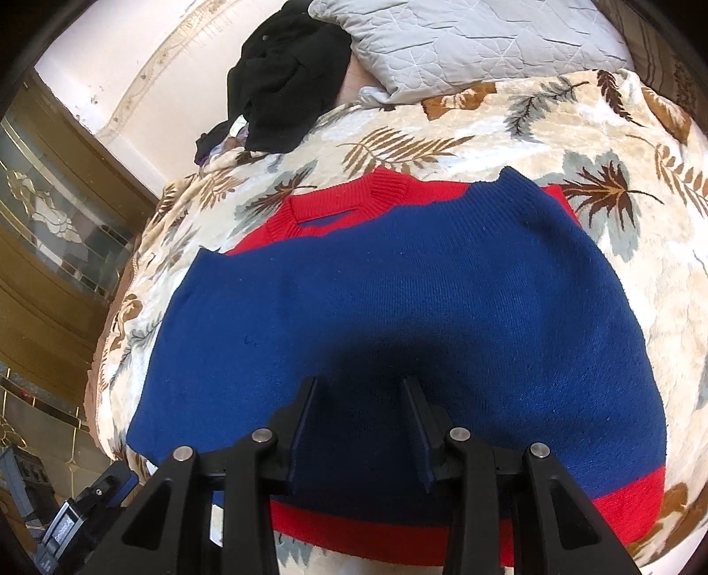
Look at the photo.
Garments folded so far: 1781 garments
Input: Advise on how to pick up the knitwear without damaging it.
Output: Pinch a fold gently and lift slowly.
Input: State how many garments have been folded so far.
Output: 1781 garments
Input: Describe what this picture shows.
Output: A black two-jawed gripper reaches toward blue and red knitwear laid out on a leaf-patterned cover, with a dark cloth and a pale quilted item behind it.
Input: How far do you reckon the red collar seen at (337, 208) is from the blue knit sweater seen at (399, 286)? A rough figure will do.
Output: about 6 in
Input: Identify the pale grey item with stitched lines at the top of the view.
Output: It is a quilted piece of bedding.
